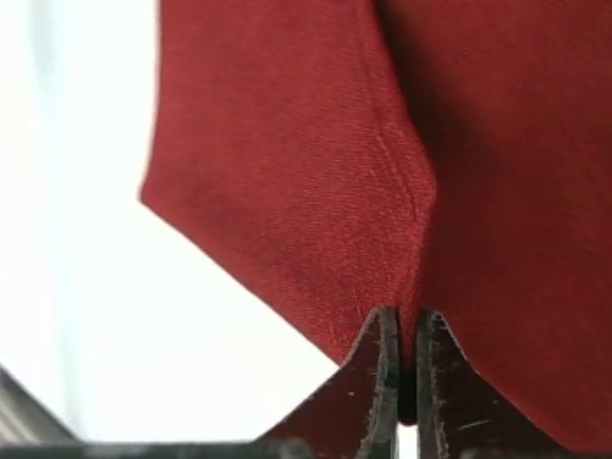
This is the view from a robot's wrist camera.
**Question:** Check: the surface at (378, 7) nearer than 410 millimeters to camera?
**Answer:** Yes.

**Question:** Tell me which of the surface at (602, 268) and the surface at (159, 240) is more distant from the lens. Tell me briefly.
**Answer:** That would be the surface at (159, 240).

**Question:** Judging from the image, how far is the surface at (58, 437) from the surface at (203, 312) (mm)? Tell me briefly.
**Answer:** I'd say 279 millimeters.

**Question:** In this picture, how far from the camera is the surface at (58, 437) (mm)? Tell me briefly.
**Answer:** The depth is 540 millimeters.

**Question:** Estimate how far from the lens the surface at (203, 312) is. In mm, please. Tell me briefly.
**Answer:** It's about 326 millimeters away.

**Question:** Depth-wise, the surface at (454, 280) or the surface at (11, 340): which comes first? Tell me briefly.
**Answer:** The surface at (454, 280).

